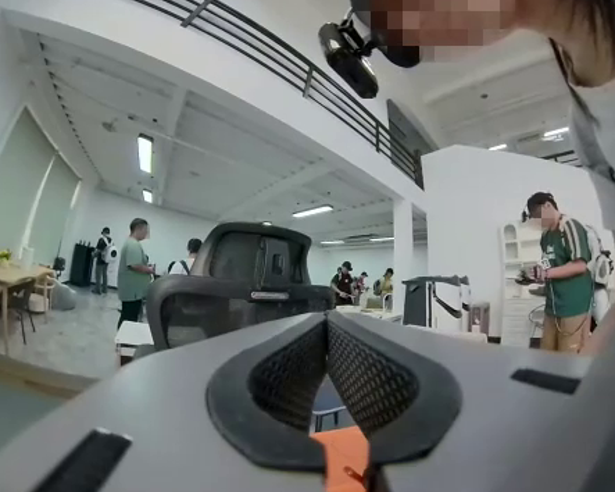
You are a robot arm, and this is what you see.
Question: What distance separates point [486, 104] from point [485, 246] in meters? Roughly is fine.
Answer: 4.0

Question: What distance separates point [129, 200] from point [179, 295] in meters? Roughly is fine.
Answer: 5.4

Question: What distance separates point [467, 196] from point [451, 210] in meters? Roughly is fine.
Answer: 0.4

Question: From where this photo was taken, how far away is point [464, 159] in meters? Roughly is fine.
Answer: 3.1

